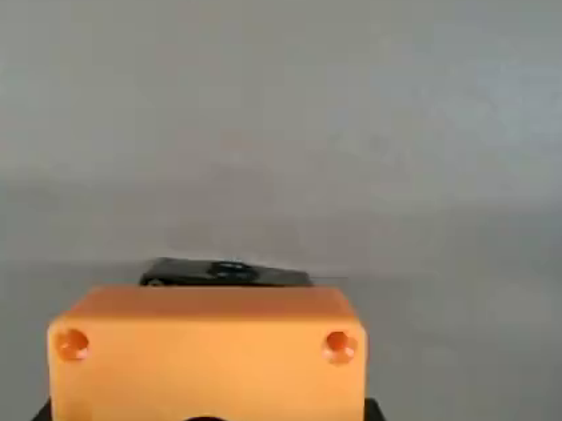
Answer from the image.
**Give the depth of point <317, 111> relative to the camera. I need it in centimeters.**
22.2 centimeters

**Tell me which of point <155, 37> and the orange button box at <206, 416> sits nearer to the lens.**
The orange button box at <206, 416>

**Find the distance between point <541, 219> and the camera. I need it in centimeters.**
23.4 centimeters

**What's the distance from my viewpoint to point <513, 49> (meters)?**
0.226 meters

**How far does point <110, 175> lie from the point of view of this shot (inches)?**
8.5 inches

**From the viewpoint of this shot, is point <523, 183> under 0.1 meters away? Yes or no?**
No

